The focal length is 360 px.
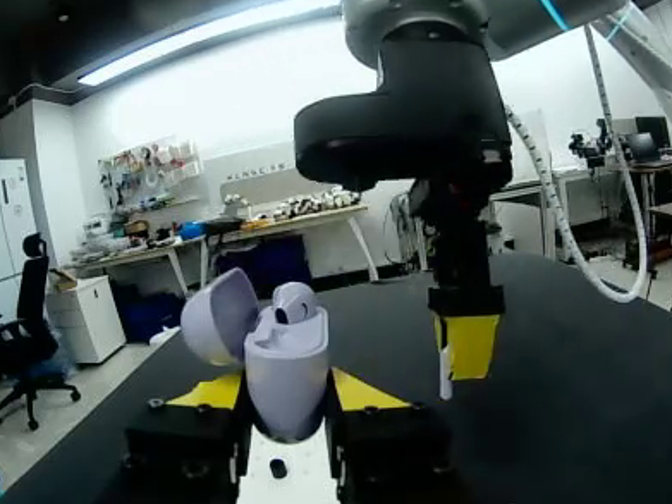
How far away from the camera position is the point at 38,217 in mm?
2570

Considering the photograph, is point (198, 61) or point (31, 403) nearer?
point (31, 403)

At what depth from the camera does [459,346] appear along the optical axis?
0.162 metres

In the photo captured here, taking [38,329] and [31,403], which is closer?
[31,403]

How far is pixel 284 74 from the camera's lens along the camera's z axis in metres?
2.913

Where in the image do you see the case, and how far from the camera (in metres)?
(286, 379), 0.093 metres

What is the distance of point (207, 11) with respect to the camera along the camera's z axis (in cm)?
237.7

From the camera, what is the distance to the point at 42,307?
1655mm

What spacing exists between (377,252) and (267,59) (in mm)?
1976

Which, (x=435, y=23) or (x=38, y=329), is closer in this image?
(x=435, y=23)

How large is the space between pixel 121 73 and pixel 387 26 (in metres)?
3.834

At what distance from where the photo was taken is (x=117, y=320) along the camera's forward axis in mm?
2501

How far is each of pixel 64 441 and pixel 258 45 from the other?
3.368 metres

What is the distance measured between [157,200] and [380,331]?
3.165m

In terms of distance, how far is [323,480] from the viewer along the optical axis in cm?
21.6

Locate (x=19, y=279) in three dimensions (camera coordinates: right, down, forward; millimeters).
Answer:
(-2679, 280, 2226)

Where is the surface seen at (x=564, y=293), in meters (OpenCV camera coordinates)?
(0.327, 0.061, 0.441)

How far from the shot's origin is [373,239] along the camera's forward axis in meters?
3.051
